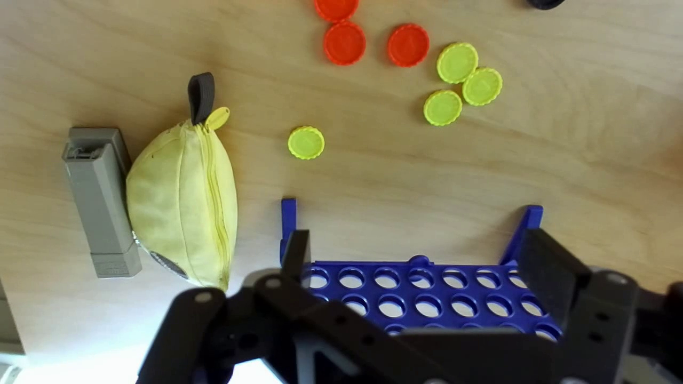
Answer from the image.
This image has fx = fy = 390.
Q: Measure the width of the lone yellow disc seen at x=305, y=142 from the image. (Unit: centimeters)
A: 3.4
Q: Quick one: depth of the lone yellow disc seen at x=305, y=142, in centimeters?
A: 34.9
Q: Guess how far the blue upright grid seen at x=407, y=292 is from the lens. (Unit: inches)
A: 14.5
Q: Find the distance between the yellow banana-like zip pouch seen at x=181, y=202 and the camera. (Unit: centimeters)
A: 33.4
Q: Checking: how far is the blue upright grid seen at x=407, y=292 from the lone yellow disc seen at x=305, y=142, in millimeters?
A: 169
